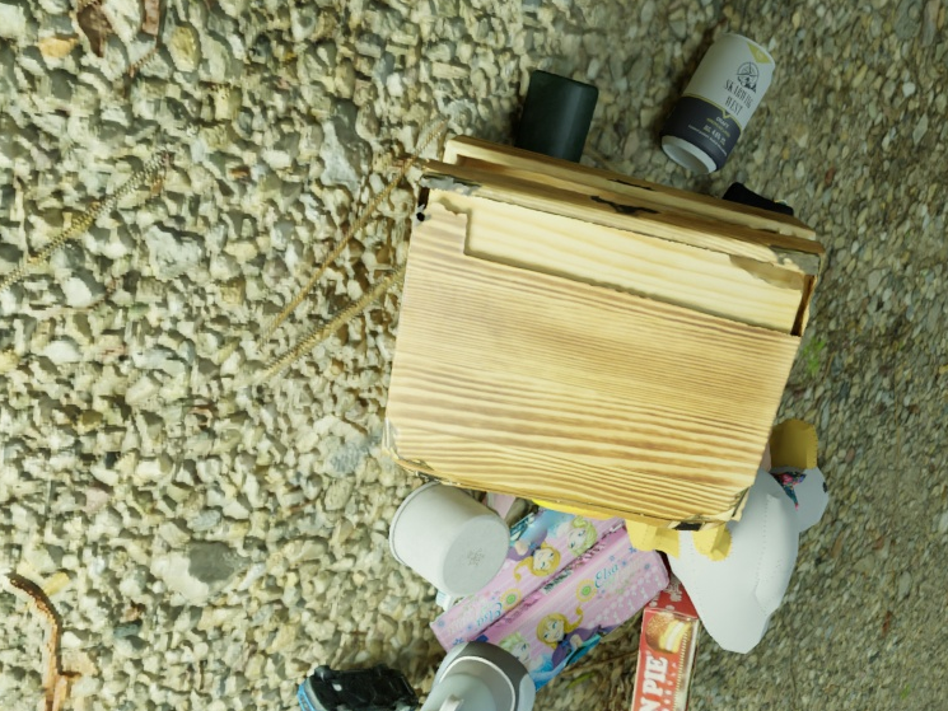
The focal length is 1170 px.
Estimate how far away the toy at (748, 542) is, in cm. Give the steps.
Endpoints: (633, 544), (815, 427)
True span ~ 21.9 cm
Span in the image = sqrt((815 - 633)**2 + (544 - 427)**2) = 216 px
Depth = focal length * true span / span in the image = 1170 * 21.9 / 216 = 118.6 cm
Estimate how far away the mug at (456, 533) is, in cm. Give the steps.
Endpoints: (402, 502), (497, 573)
True span ~ 10.2 cm
Span in the image = sqrt((497 - 402)**2 + (573 - 502)**2) = 119 px
Depth = focal length * true span / span in the image = 1170 * 10.2 / 119 = 100.3 cm
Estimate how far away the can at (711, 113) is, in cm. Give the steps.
Endpoints: (752, 39), (679, 165)
True span ~ 13.1 cm
Span in the image = sqrt((752 - 679)**2 + (165 - 39)**2) = 146 px
Depth = focal length * true span / span in the image = 1170 * 13.1 / 146 = 105.0 cm
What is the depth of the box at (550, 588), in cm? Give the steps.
Endpoints: (454, 650), (588, 518)
True span ~ 18.2 cm
Span in the image = sqrt((588 - 454)**2 + (650 - 518)**2) = 188 px
Depth = focal length * true span / span in the image = 1170 * 18.2 / 188 = 113.3 cm
